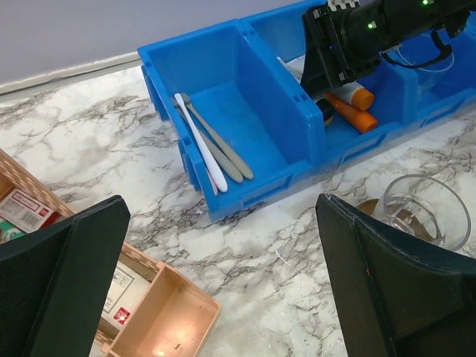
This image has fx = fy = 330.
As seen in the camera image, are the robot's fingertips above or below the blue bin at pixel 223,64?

below

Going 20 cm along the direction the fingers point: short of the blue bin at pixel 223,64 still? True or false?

true

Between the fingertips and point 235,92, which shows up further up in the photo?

point 235,92

